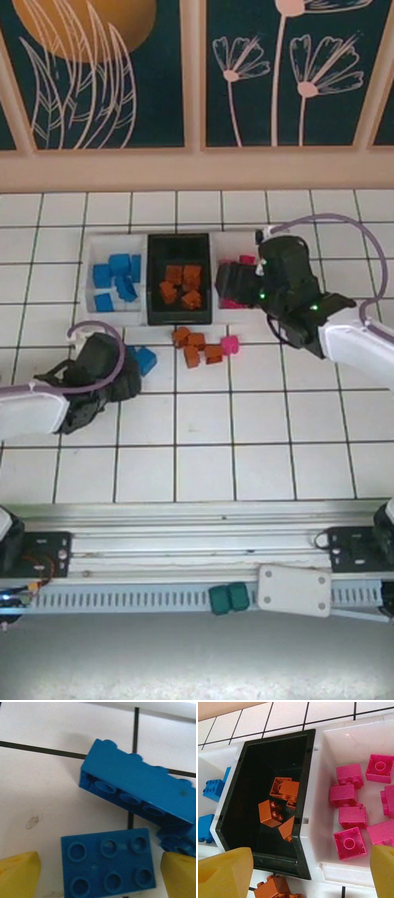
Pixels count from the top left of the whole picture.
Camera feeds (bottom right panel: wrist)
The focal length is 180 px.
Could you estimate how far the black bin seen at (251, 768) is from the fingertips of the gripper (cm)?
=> 21.9 centimeters
